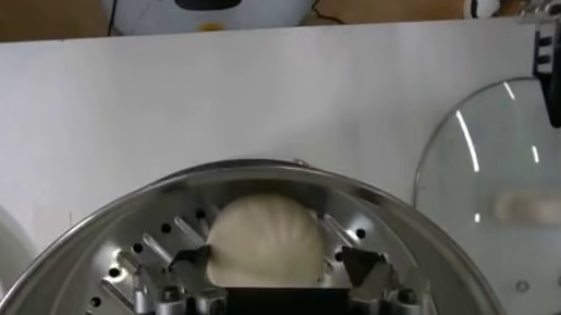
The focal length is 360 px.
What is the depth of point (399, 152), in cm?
40.7
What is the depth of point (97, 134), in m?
0.374
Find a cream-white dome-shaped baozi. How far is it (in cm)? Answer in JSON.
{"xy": [266, 240], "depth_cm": 21.6}
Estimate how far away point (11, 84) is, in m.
0.364
